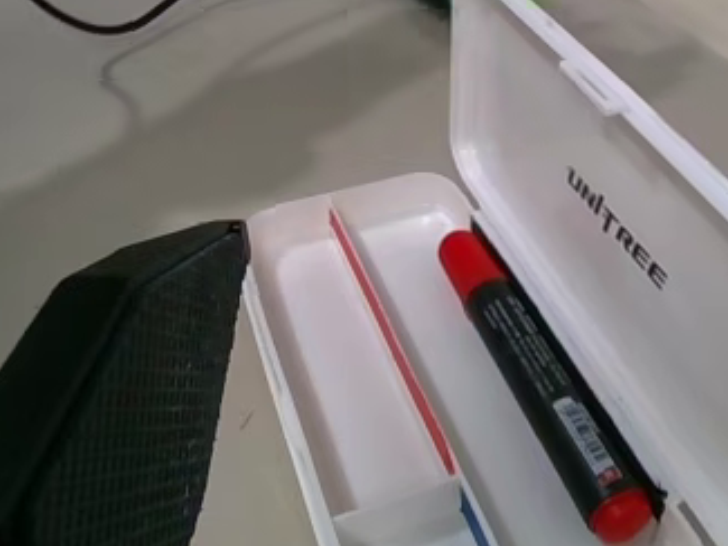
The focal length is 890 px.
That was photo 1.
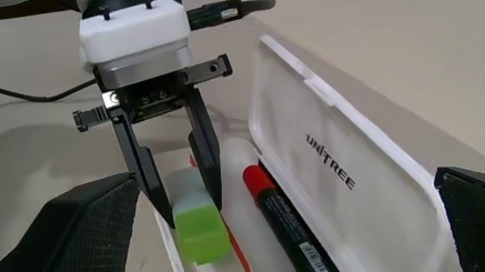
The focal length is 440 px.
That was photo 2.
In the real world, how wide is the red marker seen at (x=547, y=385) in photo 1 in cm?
2.0
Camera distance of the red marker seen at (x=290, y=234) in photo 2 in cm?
26.1
